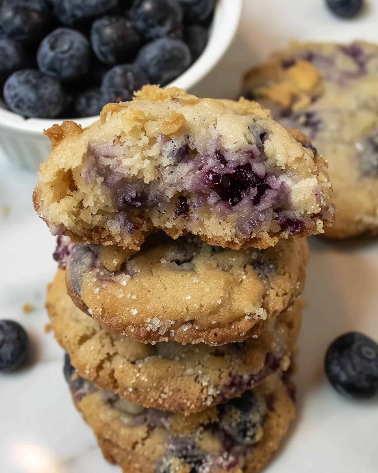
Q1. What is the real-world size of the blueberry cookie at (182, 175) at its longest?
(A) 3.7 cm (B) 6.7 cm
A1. (B) 6.7 cm

